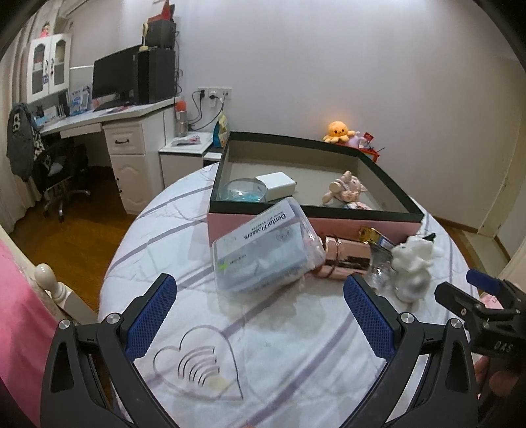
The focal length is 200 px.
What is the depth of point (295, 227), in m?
0.154
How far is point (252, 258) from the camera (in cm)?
15.7
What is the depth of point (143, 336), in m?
0.064
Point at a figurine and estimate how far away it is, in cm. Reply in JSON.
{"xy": [347, 188], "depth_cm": 27.5}
